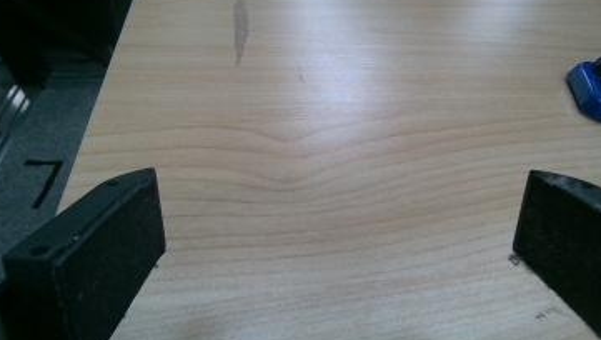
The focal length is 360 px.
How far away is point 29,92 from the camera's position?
1.301m

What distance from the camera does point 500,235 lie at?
0.467ft

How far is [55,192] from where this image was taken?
3.328 feet

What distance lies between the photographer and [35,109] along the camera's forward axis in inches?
49.07

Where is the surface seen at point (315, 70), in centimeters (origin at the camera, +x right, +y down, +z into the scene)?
(0.9, -5.8, 21.1)

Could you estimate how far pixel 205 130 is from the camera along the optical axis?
171 millimetres

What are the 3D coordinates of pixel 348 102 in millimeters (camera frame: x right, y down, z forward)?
(26, -36, 193)

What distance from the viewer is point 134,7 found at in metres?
0.249

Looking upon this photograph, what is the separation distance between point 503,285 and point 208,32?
0.696 ft

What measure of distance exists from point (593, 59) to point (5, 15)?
1.579 meters

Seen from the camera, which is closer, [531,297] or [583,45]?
[531,297]

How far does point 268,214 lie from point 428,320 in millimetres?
68

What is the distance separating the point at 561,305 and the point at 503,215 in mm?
39

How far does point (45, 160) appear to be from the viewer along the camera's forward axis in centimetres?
109.0

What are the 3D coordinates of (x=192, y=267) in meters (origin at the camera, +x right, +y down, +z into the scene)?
(-0.037, 0.034, 0.124)

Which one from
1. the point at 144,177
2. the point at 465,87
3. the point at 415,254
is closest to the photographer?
the point at 144,177

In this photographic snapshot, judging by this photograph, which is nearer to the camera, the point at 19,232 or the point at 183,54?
the point at 183,54

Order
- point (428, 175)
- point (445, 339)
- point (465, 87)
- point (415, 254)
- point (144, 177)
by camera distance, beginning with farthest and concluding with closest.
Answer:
point (465, 87)
point (428, 175)
point (415, 254)
point (445, 339)
point (144, 177)

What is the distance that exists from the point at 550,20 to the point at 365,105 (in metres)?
0.204

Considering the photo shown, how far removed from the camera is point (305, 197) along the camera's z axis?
0.148 metres

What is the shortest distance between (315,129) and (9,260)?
0.450ft

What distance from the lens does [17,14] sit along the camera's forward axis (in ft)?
4.047

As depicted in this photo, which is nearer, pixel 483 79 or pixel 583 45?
pixel 483 79
